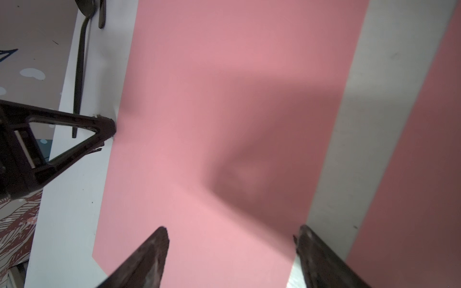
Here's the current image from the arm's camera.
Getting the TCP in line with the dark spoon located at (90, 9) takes 187 millimeters left and 138 millimeters up.
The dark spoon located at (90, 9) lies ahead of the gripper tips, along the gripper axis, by 197 millimeters.
